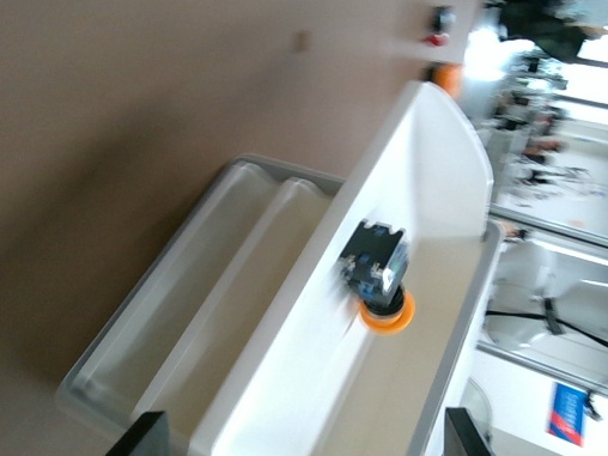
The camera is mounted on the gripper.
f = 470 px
The depth of the drawer near (431,165) is 39.7 centimetres.
The estimated depth of the spot at pixel (110,305) from the camera is 41.3 centimetres.
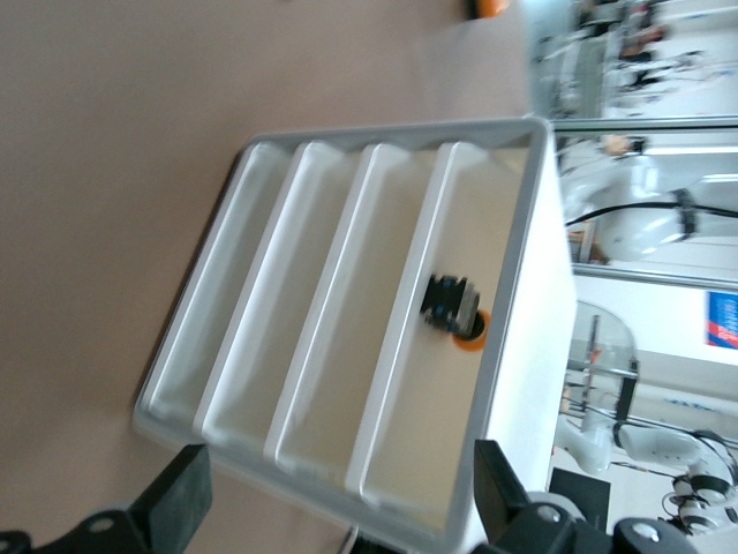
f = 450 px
The depth of the button near (451,309) is 31.5 centimetres.
The estimated depth of the top drawer near (467,196) from the camera is 34.2 centimetres.
